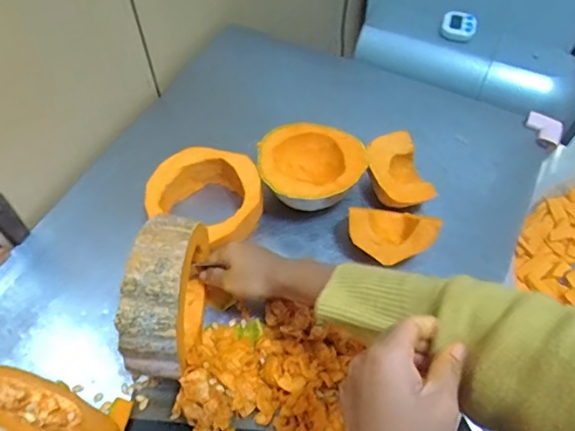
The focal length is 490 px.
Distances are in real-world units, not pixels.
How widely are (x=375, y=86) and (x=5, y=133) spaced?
23.47 inches

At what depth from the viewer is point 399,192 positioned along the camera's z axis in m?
0.655

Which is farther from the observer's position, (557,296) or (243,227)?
(557,296)

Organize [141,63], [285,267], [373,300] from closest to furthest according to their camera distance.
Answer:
[373,300]
[285,267]
[141,63]

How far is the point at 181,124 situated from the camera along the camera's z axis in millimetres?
1123

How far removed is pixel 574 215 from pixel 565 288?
144 mm

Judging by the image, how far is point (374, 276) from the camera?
16.51 inches

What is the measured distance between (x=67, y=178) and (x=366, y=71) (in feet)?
1.769

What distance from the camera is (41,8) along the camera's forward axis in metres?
0.625

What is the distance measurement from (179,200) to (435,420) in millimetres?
482

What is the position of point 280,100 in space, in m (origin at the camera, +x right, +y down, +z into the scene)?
(-0.015, -0.242, 1.032)

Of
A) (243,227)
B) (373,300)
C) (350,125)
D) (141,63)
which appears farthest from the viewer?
(350,125)

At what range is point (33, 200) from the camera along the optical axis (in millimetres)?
674

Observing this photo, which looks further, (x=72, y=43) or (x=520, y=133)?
(x=520, y=133)

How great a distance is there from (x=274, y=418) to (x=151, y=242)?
22.8 cm

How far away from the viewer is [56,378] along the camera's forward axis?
1.857 ft

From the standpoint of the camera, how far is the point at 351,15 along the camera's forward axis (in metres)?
1.424

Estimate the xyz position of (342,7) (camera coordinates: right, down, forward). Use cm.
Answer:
(15.9, -60.2, 141.7)

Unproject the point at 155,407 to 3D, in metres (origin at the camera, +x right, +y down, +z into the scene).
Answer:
(-0.144, 0.211, 0.534)

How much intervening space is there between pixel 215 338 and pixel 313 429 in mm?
154

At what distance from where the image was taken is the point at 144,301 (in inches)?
17.53

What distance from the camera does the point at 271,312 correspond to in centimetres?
58.1
